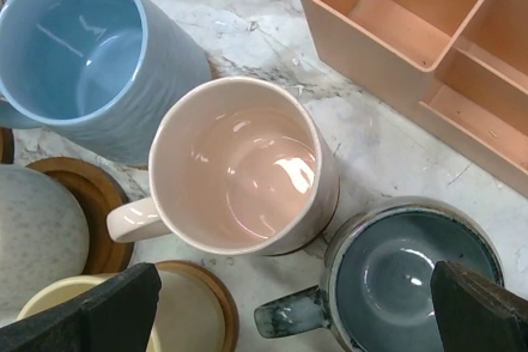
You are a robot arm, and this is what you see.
In this image, the peach organizer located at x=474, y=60 sits on the gripper's right.
Measured from the fingertips, the dark grey mug located at x=370, y=299 is 156 mm away.
To be in line with the pink mug located at x=246, y=183, the fingertips should slide 38 mm to the left.
The gap between the jaw tips and the brown coaster located at x=96, y=192 is about 233 mm.
